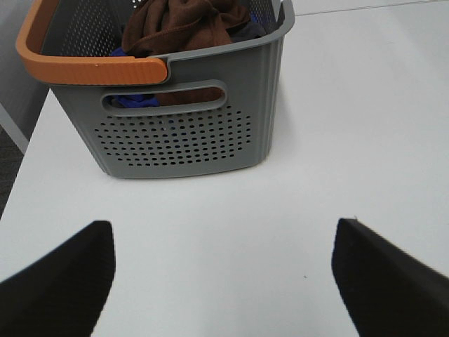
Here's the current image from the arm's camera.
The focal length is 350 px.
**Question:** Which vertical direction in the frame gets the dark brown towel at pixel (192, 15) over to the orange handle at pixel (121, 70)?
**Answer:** down

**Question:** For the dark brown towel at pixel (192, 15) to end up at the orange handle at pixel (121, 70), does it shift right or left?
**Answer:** left

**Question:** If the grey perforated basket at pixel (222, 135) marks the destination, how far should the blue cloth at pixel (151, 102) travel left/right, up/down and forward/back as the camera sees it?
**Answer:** right 77 mm, down 36 mm, forward 10 mm

